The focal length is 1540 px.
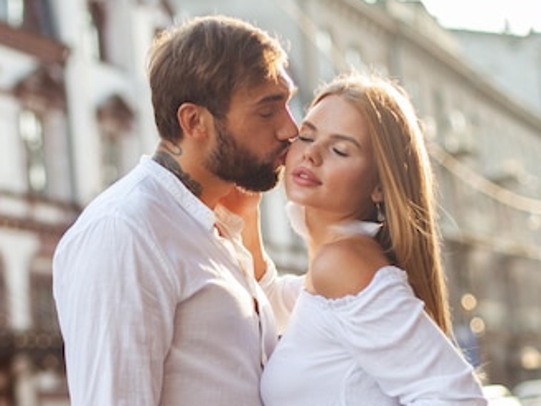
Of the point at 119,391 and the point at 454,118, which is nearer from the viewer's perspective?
the point at 119,391

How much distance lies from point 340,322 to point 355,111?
0.52m

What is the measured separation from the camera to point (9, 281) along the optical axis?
3280cm

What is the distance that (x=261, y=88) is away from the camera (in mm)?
3552

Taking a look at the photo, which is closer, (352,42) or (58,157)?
(58,157)

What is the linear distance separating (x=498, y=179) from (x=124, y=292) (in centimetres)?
6505

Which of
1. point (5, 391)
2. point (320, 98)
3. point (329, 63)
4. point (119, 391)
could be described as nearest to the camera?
point (119, 391)

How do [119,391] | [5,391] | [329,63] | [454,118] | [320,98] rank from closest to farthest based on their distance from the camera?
[119,391] → [320,98] → [5,391] → [329,63] → [454,118]

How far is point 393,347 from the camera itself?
11.2 feet

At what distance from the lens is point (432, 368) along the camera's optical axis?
11.2 feet

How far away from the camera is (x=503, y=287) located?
68431 millimetres

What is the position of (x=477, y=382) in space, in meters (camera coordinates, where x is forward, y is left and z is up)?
(3.46, -0.46, -0.40)

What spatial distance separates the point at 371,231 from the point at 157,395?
72cm

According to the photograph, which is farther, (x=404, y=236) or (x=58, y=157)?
(x=58, y=157)

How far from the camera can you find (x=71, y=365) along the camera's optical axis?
3272 millimetres

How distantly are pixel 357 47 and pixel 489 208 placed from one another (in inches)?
617

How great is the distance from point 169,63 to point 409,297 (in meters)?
0.76

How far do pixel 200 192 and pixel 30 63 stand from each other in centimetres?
3181

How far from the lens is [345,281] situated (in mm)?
3524

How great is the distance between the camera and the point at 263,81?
3548mm

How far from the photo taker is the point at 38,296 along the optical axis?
34.0 metres

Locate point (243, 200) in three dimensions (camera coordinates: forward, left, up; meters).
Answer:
(4.05, 0.07, 0.01)

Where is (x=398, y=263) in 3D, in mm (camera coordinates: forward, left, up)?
(3638, -300, -142)
